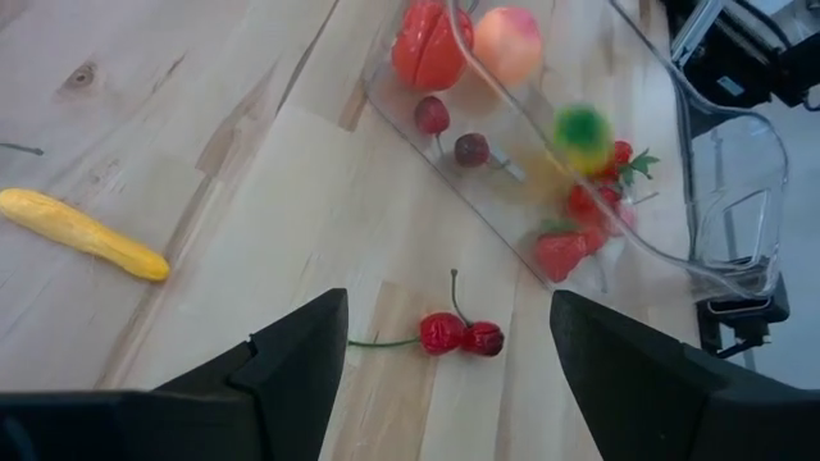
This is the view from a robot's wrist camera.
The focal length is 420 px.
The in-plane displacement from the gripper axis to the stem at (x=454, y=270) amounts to 1.4 cm to the right and 5.2 cm down.
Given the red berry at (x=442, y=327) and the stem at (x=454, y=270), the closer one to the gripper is the red berry.
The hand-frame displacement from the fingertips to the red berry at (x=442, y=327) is 0.5 cm to the right, 6.4 cm down and 9.1 cm forward.
